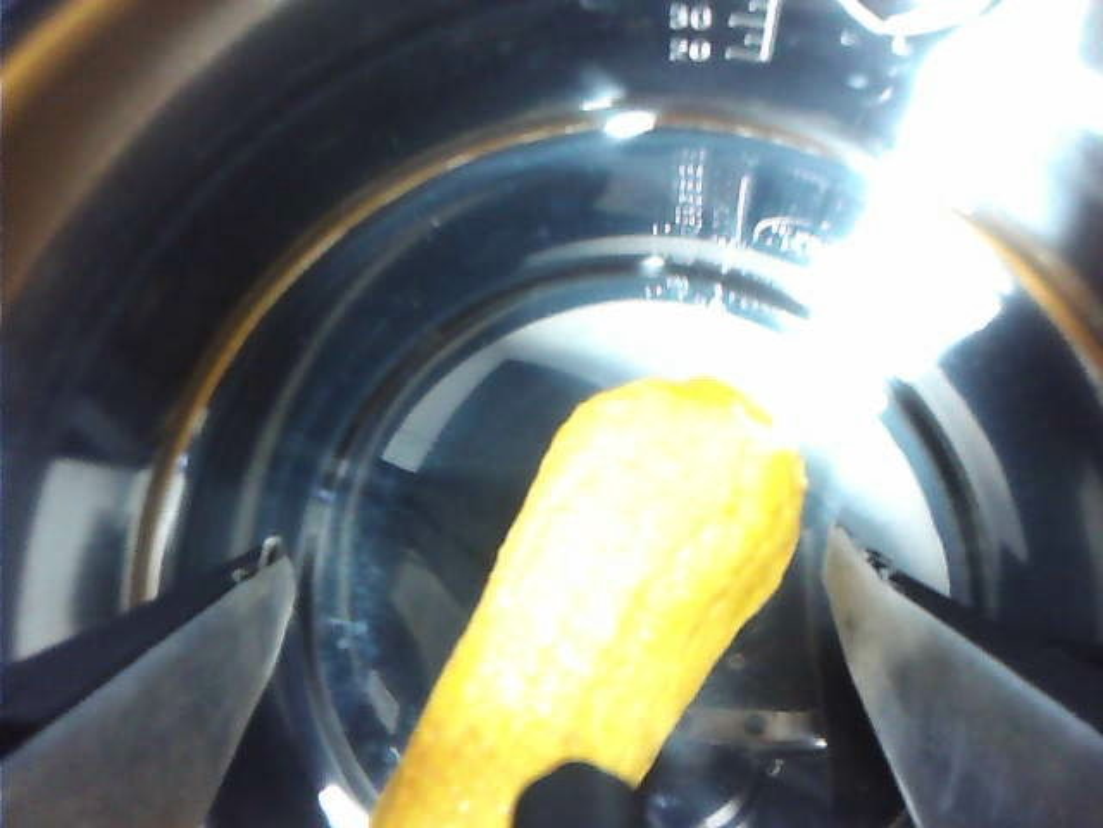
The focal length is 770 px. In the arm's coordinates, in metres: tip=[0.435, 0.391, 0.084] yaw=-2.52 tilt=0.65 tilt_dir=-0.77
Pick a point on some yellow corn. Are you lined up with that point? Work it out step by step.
Yellow corn: pixel (619, 568)
Spot straight below the gripper: (564, 561)
Gap right in the image: about 0.011 m
Gap up in the image: about -0.003 m
Image right, in the arm's axes = (cos(yaw), sin(yaw)) = (cos(-2.52), sin(-2.52)) = (-0.813, -0.582)
Image up, in the arm's axes = (-sin(yaw), cos(yaw)) = (0.582, -0.813)
Move = gap right * image right + gap up * image up = 0.011 * (-0.813, -0.582) + (-0.003) * (0.582, -0.813) = (-0.011, -0.004) m
Target = tip + move = (0.435, 0.391) + (-0.011, -0.004) = (0.424, 0.387) m
Length of the move = sqrt((-0.011)^2 + (-0.004)^2) = 0.012 m
Lined up (within 0.02 m)? 0.012 < 0.02, so yes
